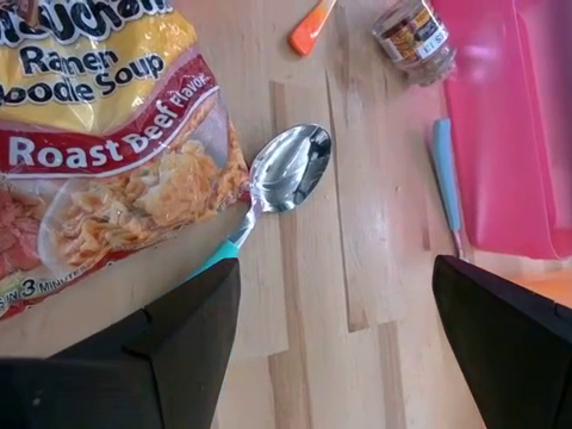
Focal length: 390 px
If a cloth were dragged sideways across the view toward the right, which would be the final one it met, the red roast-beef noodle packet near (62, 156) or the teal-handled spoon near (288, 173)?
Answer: the teal-handled spoon
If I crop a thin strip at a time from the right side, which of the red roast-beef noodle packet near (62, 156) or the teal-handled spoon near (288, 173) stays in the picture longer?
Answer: the red roast-beef noodle packet
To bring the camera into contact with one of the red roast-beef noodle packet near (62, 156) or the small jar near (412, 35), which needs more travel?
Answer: the small jar
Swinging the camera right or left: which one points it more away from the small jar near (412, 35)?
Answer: left
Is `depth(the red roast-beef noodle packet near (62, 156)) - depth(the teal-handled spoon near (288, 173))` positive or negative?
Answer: negative
